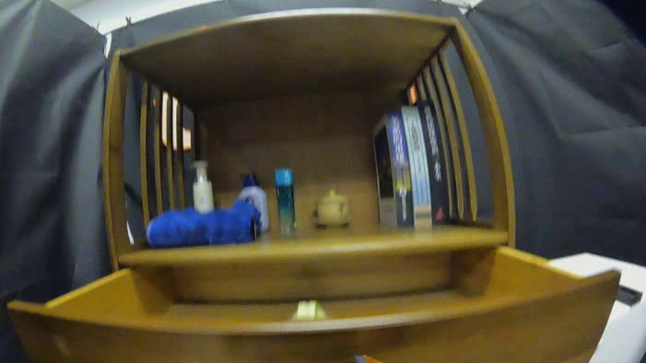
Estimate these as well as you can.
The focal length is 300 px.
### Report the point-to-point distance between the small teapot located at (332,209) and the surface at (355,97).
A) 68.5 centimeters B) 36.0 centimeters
B

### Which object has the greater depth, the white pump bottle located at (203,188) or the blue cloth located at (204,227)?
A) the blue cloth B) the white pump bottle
B

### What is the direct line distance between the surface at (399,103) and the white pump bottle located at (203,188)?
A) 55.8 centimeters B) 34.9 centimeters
A

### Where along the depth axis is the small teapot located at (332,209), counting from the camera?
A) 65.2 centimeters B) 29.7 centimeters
A

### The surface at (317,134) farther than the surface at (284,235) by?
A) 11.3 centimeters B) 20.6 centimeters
B

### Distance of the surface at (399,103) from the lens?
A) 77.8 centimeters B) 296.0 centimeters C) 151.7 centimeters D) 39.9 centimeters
A

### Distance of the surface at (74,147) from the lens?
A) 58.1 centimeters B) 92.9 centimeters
B

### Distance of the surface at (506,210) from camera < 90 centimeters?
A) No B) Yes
B

